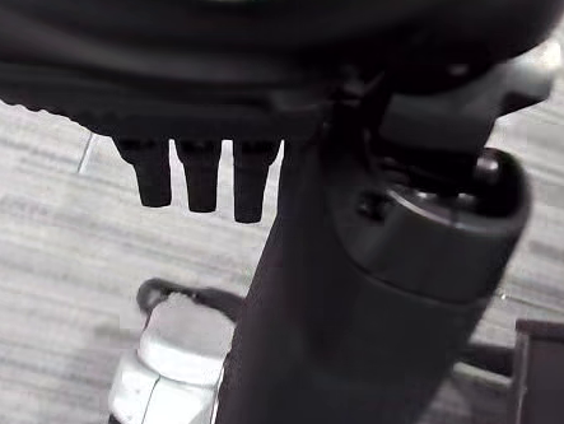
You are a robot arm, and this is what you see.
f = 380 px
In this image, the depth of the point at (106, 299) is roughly 21.8 inches.
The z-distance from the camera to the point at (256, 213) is 5.5 inches.
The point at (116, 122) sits 2.5 inches from the camera.
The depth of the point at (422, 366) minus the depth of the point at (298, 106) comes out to 0.9 inches.
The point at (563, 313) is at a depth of 29.7 inches.
